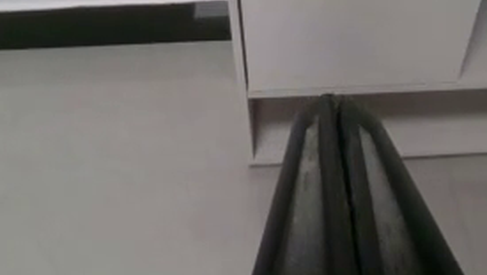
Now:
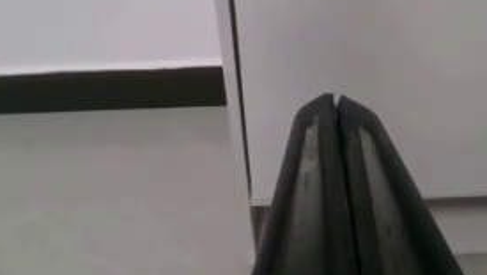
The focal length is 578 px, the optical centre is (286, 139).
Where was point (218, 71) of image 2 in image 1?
[224, 10]
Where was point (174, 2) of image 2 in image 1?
out of view
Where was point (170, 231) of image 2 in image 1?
[182, 138]
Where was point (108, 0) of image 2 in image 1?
out of view
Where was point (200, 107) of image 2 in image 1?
[205, 39]
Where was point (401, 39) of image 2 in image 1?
out of view
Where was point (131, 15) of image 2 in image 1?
out of view
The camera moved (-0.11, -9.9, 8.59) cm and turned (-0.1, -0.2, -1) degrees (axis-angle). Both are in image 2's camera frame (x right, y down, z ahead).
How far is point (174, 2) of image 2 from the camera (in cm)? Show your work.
Match in image 1: out of view, so can't triangulate
Depth by eye ≈ 59.0 cm
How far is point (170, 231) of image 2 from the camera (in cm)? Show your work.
Match in image 1: (182, 138)
Lens distortion: small
Corrected for the turn = (182, 138) rotated by (0.1, 0.2, 1) degrees = (184, 135)
Parallax in y = 135 - 231 = -96 px
Pixels from centre = 135 - 139 = -4 px
Depth = (focal length * move down - pixels from centre * move ahead) / parallax = (578 * (-9.9) - (-4) * 8.59) / (-96) = (-5722.2 - (-34.36)) / (-96) = -5687.84 / (-96) = 59.2 cm
